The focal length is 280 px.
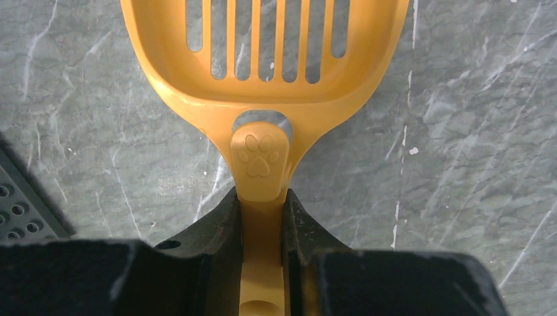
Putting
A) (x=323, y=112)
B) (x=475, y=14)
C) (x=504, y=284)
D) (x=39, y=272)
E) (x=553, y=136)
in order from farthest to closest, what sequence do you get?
(x=504, y=284), (x=553, y=136), (x=475, y=14), (x=323, y=112), (x=39, y=272)

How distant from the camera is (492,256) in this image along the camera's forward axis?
0.254 metres

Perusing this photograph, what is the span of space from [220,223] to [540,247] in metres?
0.307

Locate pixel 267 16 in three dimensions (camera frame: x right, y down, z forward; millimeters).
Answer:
(-7, -97, 190)

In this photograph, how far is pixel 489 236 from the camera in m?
0.248

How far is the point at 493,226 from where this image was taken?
0.245 metres

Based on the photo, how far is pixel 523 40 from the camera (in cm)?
20.3

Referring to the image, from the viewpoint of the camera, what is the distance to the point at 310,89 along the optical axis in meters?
0.129

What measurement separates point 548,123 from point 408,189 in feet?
0.388

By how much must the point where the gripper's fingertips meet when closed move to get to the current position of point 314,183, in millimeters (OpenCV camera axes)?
(35, 1, 77)

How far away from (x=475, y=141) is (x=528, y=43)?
0.076 m

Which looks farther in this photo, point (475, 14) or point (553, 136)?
point (553, 136)

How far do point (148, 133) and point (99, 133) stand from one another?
0.036 m

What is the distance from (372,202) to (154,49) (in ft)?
0.634

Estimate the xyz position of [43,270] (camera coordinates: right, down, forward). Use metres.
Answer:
(-0.028, 0.013, 0.034)

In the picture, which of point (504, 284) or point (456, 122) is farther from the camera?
point (504, 284)

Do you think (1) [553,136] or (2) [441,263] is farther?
(1) [553,136]

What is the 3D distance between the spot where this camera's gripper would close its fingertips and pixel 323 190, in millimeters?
91

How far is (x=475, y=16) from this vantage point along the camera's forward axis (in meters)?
0.197

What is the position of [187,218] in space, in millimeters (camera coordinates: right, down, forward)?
(-74, 48, 231)

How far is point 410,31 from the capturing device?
19.8 cm

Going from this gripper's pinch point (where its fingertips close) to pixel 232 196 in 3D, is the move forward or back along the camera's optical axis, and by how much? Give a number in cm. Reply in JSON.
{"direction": "back", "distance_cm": 2.6}

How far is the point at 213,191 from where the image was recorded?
225 millimetres

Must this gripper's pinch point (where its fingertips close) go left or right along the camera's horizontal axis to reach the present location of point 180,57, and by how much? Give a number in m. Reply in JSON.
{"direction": "left", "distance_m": 0.036}

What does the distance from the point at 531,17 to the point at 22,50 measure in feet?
1.159

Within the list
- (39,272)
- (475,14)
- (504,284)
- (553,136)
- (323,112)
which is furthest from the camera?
(504,284)

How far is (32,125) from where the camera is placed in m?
0.205
